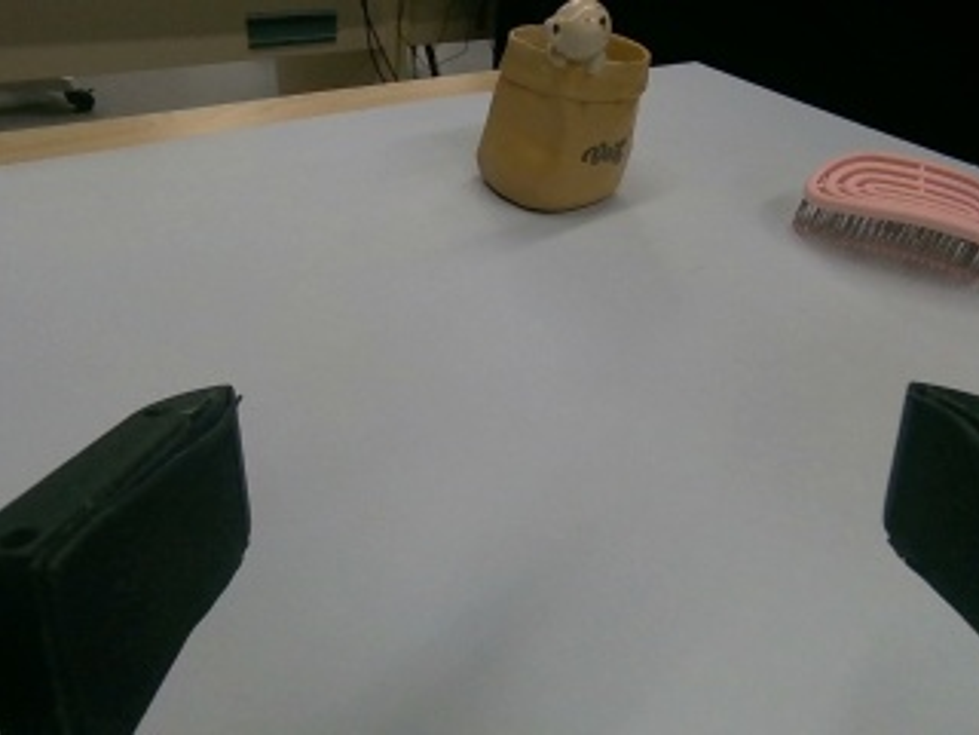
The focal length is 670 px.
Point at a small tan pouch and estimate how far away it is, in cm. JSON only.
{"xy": [561, 114], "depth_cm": 32.3}
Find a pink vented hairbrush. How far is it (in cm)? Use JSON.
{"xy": [888, 203], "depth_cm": 35.9}
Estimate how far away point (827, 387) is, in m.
0.27
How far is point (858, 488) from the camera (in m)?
0.23
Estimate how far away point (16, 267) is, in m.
0.26
